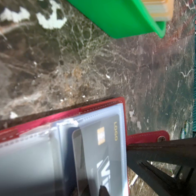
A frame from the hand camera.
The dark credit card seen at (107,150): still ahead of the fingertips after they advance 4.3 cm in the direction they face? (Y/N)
N

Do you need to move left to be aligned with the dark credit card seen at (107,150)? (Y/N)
N

